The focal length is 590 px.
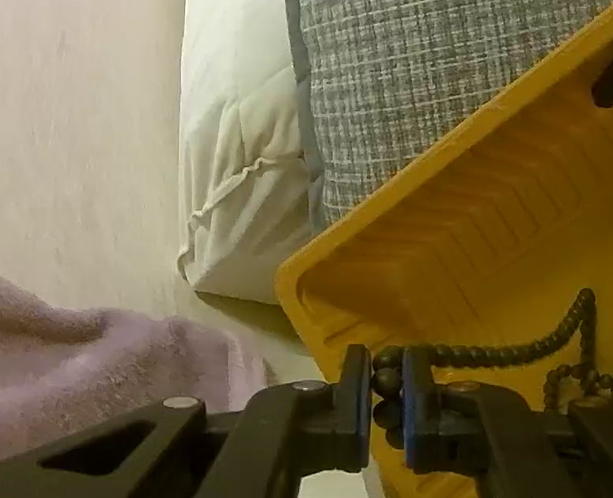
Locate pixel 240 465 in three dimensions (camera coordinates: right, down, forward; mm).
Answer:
(-10, 30, 78)

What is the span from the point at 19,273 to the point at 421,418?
34.4 cm

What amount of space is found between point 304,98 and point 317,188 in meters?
0.064

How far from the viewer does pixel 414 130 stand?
35.0cm

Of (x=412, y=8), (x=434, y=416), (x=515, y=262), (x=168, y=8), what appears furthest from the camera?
(x=168, y=8)

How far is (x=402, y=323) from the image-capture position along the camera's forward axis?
325 mm

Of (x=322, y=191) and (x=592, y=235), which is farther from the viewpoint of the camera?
(x=322, y=191)

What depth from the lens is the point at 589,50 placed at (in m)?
0.199

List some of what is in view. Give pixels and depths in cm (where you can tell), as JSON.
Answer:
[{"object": "beads", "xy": [516, 351]}, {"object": "tray", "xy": [563, 157], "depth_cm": 25.8}]

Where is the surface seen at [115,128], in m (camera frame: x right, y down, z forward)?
(-0.174, -0.105, 0.505)

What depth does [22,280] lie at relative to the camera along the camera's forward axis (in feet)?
1.201

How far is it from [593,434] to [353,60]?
0.313 m

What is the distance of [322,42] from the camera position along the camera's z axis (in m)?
0.368

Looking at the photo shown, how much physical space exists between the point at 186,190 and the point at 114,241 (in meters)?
0.068

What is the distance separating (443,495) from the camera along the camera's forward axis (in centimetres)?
28.0

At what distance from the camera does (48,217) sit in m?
0.408

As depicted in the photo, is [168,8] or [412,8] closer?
[412,8]

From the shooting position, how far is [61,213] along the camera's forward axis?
0.418 m
